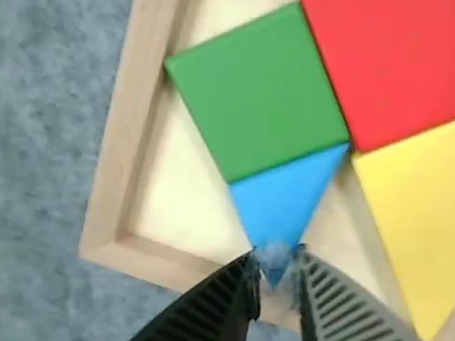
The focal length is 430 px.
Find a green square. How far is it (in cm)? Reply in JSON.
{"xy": [256, 90], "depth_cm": 10.5}
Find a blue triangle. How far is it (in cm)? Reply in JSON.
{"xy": [285, 195], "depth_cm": 11.4}
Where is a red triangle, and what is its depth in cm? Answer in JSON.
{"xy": [437, 48], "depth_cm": 9.8}
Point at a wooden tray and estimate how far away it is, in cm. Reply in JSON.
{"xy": [132, 114], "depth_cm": 11.3}
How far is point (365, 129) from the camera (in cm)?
10.8
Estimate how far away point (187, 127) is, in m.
0.117
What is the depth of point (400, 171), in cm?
11.2
